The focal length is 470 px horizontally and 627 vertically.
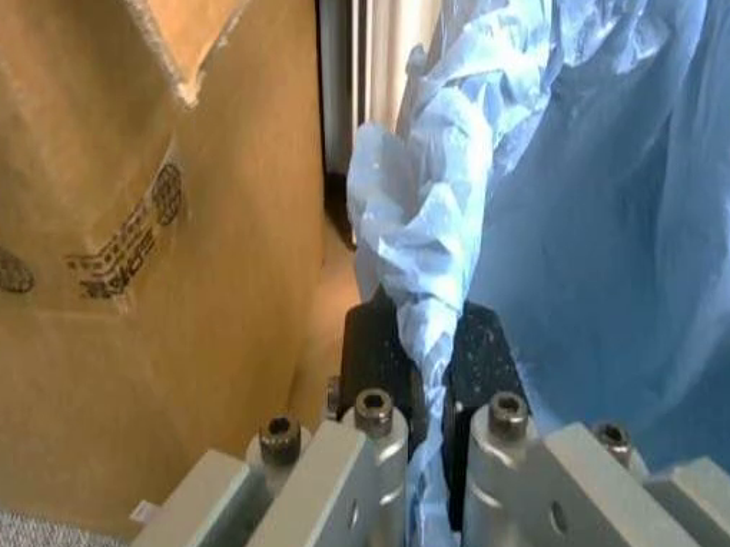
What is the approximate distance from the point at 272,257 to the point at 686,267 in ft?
1.069

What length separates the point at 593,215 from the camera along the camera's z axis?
0.644 ft

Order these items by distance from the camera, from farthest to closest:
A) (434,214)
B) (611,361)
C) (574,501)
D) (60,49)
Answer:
(611,361)
(60,49)
(434,214)
(574,501)

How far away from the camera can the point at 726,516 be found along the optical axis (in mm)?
67

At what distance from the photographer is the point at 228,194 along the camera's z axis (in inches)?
12.85

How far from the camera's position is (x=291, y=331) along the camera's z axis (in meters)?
0.515

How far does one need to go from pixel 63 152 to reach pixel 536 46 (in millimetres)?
181

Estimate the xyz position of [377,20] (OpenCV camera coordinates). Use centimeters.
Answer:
(1.2, -18.8, 46.7)

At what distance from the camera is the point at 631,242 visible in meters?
0.199

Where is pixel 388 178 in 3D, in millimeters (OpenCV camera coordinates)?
(6, -19, 121)

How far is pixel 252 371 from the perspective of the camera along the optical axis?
41.5 cm

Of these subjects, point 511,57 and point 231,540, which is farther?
point 511,57

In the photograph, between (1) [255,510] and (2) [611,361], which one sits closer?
(1) [255,510]

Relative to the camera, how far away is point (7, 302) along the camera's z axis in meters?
0.238

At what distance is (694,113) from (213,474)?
0.187 metres

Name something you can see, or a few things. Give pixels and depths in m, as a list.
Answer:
- bag (422, 221): 0.107 m

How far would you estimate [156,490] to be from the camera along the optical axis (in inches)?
13.97

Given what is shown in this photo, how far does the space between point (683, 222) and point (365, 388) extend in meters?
0.160
